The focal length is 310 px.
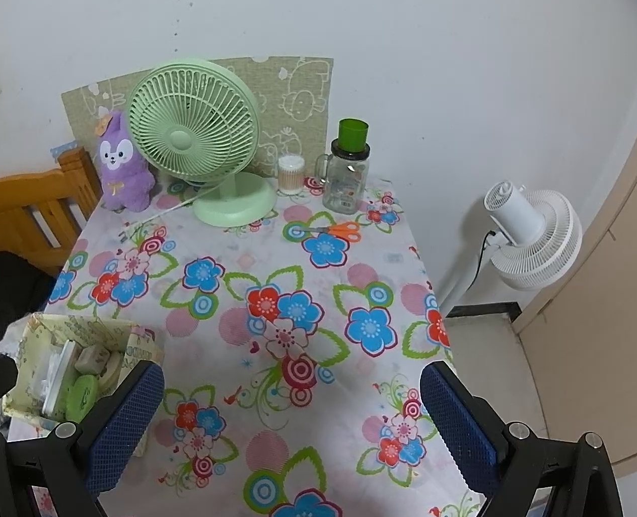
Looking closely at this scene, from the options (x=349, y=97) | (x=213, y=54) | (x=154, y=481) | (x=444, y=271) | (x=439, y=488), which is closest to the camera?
(x=154, y=481)

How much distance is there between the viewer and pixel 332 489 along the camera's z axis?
0.976 feet

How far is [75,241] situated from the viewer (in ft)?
2.35

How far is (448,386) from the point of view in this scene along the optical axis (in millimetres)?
89

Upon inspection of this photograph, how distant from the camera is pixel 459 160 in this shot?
71.9 centimetres

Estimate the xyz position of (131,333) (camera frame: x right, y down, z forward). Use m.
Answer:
(-0.222, 0.088, 0.313)

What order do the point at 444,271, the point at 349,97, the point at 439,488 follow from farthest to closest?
1. the point at 444,271
2. the point at 349,97
3. the point at 439,488

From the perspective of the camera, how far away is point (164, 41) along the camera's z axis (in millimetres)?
437

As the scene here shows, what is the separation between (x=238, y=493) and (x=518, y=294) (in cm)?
145.2

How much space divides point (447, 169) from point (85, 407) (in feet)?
2.89

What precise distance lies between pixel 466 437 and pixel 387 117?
0.67 metres

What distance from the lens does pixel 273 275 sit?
51.2cm

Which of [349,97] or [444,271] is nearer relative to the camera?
[349,97]

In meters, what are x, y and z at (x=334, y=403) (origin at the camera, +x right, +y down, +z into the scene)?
(0.023, 0.189, 0.375)

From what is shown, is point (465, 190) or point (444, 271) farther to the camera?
point (444, 271)

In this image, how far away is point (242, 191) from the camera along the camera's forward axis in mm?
625

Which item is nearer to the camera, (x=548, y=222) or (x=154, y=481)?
(x=154, y=481)

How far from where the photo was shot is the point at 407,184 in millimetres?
767

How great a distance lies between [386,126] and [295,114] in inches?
8.07

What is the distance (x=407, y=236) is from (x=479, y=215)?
1.388 feet

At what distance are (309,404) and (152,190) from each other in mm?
595

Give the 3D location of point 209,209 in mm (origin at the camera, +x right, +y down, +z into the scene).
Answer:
(-215, -99, 587)

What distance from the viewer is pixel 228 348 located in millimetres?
416
